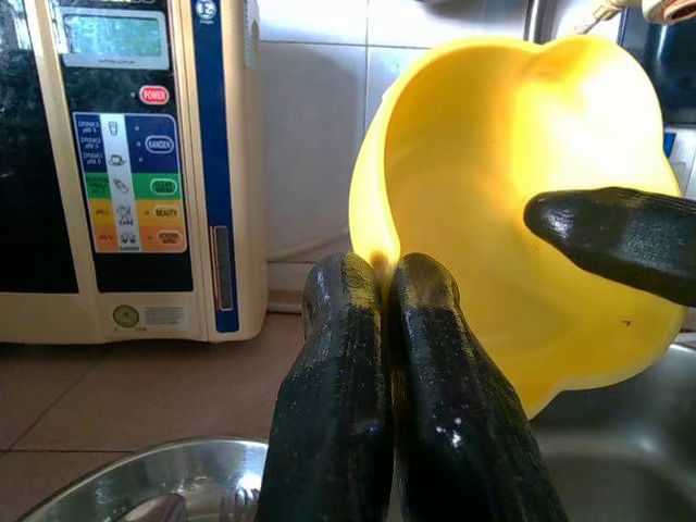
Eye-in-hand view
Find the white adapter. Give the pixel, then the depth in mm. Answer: no white adapter in this image
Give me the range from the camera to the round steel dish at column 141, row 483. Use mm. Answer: 221 mm
